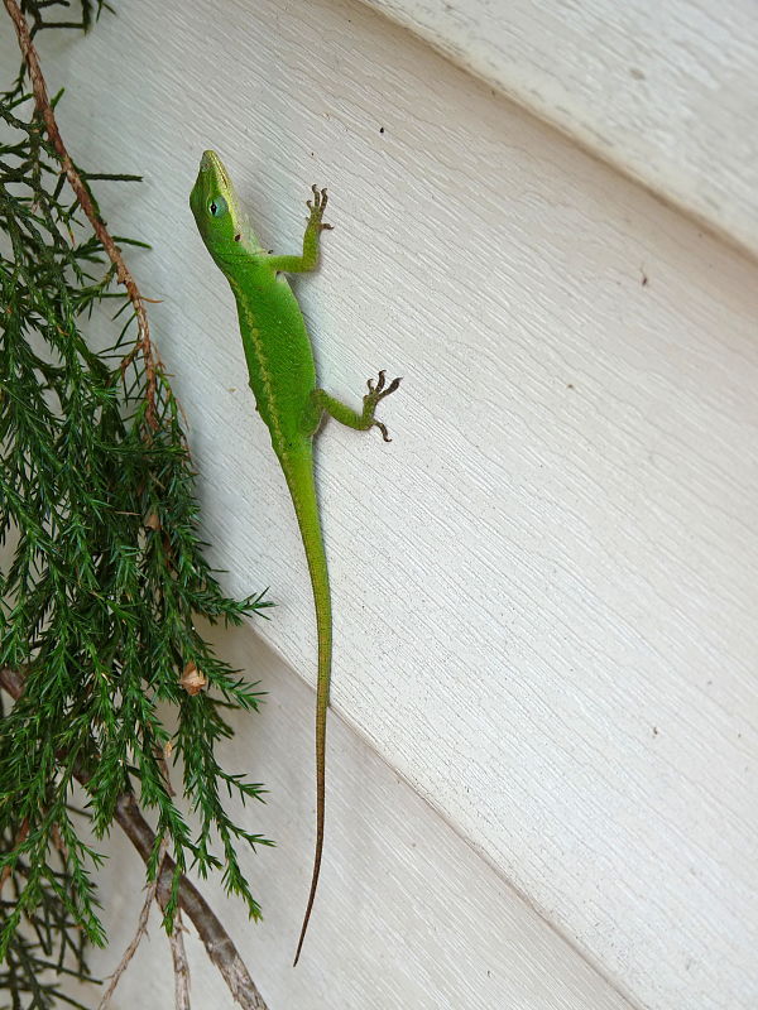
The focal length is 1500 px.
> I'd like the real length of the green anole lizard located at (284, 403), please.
6 in
